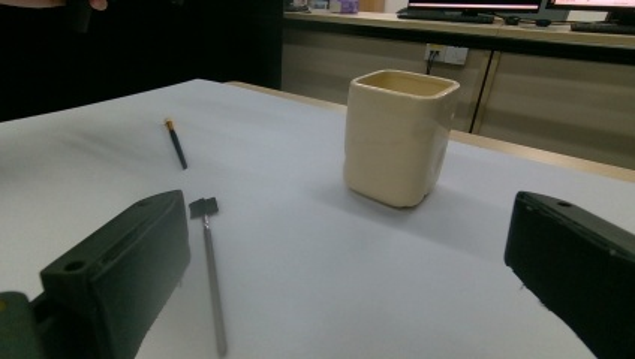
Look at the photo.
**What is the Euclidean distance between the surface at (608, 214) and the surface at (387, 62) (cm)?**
~135.7 centimeters.

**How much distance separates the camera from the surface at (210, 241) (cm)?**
~26.1 centimeters.

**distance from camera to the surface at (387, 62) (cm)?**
~153.2 centimeters.

